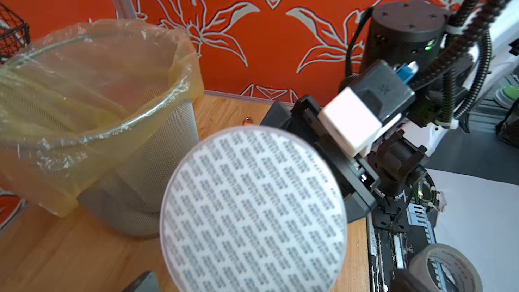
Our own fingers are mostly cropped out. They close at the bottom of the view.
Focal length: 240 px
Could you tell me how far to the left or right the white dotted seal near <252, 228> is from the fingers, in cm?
Left 1.0 cm
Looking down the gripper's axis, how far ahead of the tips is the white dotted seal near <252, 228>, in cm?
Roughly 2.4 cm
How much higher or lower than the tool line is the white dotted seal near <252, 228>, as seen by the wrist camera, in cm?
Up 0.3 cm
